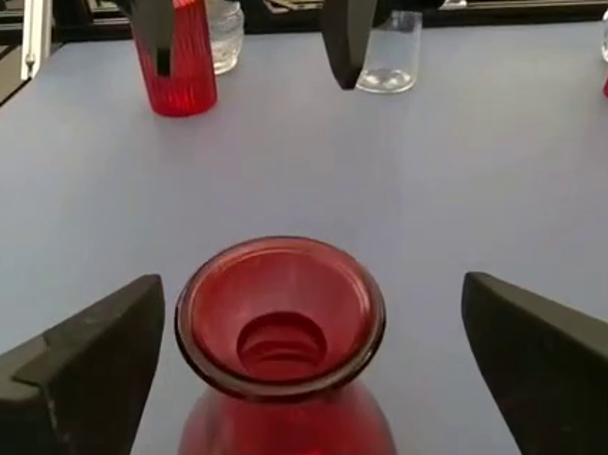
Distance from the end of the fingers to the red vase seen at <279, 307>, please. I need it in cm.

0.8 centimetres

